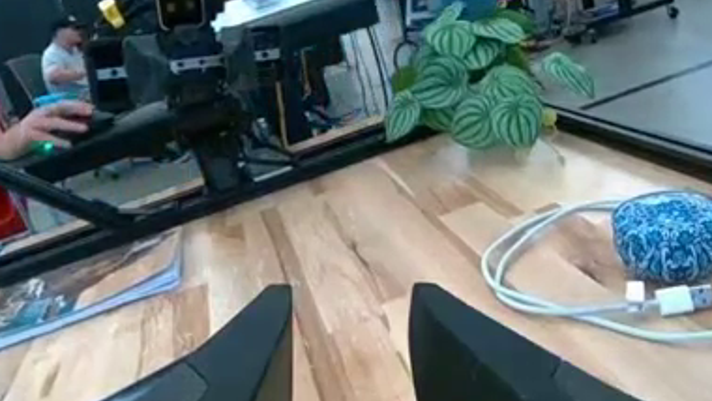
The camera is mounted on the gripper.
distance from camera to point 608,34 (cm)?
415.8
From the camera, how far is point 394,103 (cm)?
70.1
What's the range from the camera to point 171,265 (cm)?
60.7
